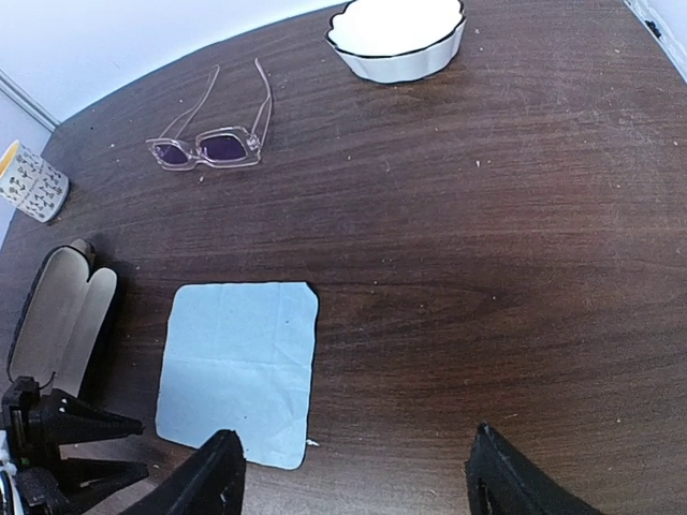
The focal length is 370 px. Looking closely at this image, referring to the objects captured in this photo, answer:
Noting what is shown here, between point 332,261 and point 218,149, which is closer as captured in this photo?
point 332,261

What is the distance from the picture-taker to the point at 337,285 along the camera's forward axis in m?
0.257

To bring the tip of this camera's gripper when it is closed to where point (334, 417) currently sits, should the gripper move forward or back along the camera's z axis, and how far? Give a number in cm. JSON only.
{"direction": "forward", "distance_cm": 12.7}

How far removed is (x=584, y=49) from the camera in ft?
0.917

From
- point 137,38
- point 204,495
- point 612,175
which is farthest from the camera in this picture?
point 137,38

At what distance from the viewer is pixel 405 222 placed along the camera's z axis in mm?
261

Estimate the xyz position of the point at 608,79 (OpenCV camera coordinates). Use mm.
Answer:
(247, -167, 258)

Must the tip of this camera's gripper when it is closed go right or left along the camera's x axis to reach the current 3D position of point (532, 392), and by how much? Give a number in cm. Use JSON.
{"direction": "right", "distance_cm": 10.9}

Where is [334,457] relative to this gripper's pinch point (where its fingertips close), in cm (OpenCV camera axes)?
(-1.1, 7.5, 11.6)

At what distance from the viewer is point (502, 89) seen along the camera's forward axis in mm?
286

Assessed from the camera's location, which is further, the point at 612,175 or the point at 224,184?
the point at 224,184

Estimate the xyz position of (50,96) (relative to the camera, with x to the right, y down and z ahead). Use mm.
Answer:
(-687, -367, 587)

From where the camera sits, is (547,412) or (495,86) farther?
(495,86)

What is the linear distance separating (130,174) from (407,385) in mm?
415

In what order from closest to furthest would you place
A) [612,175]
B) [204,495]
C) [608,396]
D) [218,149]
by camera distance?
1. [204,495]
2. [608,396]
3. [612,175]
4. [218,149]

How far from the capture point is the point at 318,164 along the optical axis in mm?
309

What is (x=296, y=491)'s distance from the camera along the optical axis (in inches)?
8.03

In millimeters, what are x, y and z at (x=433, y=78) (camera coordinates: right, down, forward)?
(80, -168, 314)

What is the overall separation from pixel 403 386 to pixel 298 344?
7.8cm

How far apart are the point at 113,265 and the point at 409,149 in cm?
33.1

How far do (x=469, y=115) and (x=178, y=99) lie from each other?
39.2 cm

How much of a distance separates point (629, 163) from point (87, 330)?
1.681 feet

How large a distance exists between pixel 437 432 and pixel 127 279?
0.321 m

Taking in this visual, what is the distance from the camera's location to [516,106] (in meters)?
0.274

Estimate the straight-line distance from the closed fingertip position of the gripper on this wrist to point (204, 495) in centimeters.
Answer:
4.3

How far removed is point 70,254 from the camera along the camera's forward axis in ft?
0.971

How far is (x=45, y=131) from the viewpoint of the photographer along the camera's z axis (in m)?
0.650
